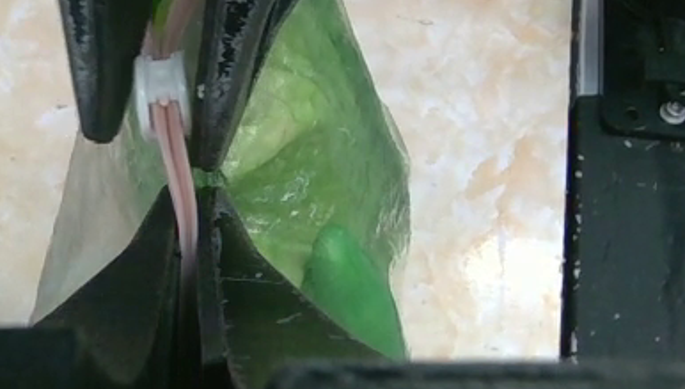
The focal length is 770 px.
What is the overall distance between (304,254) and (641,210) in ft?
1.062

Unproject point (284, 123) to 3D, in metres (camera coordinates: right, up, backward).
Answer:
(-0.012, 0.015, -0.161)

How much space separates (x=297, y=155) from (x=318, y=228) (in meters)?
0.017

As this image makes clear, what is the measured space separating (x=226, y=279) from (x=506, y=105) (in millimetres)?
393

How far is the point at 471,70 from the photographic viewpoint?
0.478m

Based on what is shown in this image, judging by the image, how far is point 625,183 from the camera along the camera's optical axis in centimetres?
45.2

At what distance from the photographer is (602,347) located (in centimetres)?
42.3

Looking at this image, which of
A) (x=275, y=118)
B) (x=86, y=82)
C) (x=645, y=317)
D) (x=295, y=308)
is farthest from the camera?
(x=645, y=317)

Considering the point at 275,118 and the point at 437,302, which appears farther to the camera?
the point at 437,302

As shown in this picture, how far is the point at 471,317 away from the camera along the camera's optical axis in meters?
0.429

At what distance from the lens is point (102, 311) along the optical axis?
8.6 centimetres

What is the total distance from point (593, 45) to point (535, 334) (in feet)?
0.574

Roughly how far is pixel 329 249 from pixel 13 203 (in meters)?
0.336

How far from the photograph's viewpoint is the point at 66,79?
0.473 meters

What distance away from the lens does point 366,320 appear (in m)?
0.175

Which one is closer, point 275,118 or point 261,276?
point 261,276

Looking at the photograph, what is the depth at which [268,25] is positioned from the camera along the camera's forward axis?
120 mm

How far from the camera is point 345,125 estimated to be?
0.175 metres

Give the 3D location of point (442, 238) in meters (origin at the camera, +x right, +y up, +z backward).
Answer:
(0.052, -0.023, -0.443)

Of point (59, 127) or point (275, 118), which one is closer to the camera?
point (275, 118)

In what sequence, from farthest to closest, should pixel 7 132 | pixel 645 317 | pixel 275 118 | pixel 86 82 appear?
pixel 7 132 → pixel 645 317 → pixel 275 118 → pixel 86 82

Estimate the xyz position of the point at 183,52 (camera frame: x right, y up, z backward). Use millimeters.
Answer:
(-28, 25, -132)

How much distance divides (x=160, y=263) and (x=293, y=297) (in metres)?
0.020
